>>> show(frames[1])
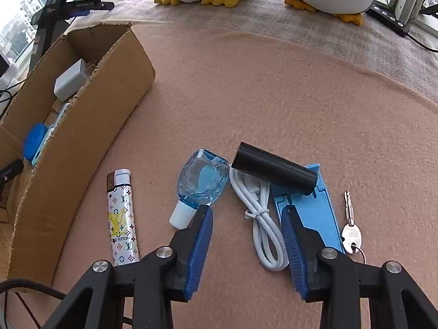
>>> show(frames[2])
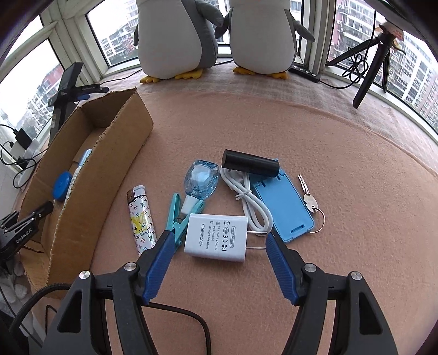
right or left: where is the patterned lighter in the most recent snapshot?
Left.
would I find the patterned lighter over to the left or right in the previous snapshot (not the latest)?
Left.
